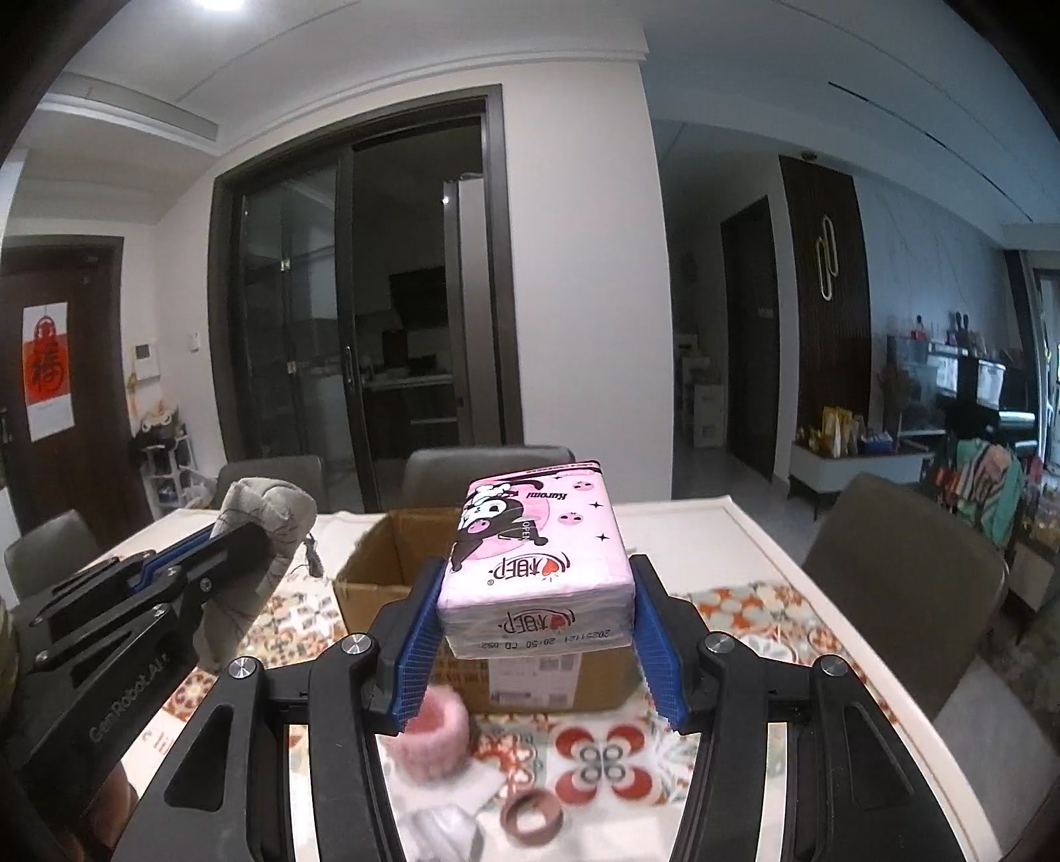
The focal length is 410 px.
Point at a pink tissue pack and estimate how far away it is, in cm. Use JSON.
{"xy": [538, 579], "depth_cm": 10.2}
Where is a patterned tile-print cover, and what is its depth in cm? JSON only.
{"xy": [605, 764], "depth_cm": 25.8}
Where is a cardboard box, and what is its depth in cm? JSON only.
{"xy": [388, 557], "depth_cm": 40.0}
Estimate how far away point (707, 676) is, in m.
0.069
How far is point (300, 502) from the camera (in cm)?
14.8
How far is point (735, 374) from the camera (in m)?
3.194
